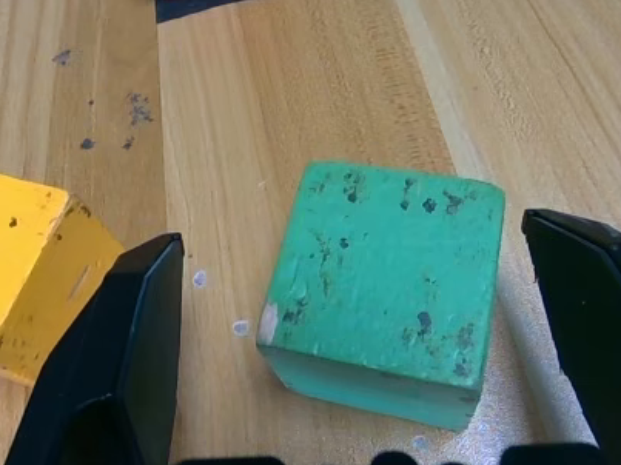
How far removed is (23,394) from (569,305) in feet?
0.426

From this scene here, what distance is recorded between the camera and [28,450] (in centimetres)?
6.9

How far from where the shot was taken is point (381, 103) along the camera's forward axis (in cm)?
17.9

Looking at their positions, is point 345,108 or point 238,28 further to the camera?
point 238,28

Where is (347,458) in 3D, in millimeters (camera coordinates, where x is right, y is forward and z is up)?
(8, 135, -50)

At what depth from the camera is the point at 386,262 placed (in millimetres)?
111

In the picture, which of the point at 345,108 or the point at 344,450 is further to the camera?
the point at 345,108

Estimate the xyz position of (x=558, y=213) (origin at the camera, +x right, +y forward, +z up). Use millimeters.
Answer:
(47, 118, 4)

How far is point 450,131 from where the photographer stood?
0.171 meters

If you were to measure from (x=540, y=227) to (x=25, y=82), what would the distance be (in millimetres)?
174

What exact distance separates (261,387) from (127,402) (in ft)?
0.227

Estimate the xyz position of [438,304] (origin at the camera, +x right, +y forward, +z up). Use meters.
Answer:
(0.022, 0.106, -0.012)

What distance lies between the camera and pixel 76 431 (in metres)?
0.073

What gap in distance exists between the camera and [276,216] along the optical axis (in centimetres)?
16.6

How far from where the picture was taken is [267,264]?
0.523 ft

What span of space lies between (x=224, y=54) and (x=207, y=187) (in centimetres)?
5.1

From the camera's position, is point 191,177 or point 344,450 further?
point 191,177

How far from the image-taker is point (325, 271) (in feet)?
0.366

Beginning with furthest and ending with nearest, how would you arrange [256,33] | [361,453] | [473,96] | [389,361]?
[256,33] → [473,96] → [361,453] → [389,361]

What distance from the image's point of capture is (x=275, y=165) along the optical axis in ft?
0.569

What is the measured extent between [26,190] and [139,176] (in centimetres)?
4.8

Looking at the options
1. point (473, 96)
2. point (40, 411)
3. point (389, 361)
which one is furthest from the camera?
point (473, 96)

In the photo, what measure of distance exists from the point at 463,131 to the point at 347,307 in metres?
0.083
